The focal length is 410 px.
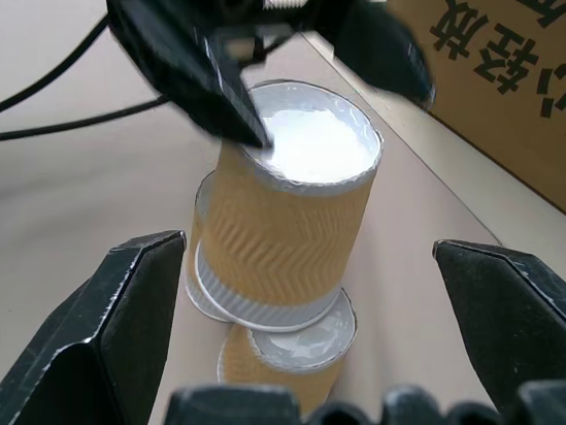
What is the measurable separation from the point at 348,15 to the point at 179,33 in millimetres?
86

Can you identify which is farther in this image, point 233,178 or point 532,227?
point 532,227

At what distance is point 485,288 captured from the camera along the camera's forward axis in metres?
0.082

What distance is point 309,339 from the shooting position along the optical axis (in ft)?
0.580

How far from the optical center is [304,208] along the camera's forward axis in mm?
139

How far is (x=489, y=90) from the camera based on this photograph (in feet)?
1.301

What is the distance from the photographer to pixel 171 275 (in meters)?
0.092

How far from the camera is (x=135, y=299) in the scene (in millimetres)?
68

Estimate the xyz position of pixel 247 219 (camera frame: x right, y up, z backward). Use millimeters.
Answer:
(-13, -2, -148)

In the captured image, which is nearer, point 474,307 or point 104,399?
point 104,399

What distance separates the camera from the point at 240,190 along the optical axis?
144 millimetres

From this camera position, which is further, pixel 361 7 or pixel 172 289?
pixel 361 7

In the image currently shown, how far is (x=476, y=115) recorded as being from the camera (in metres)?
0.415

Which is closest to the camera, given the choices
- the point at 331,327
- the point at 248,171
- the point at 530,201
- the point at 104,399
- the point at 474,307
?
the point at 104,399

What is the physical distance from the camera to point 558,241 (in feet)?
1.203

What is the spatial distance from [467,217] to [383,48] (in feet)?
0.798

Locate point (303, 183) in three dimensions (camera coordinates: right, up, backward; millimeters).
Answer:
(7, 9, -132)

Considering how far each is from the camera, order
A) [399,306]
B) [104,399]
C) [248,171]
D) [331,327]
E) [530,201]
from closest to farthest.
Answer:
1. [104,399]
2. [248,171]
3. [331,327]
4. [399,306]
5. [530,201]

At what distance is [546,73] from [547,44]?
0.024 metres

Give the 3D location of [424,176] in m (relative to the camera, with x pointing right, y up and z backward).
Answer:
(0.136, 0.034, -0.392)

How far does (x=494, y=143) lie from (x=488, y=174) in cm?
3.3

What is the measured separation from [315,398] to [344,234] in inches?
3.38

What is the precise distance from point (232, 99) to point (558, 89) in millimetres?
353
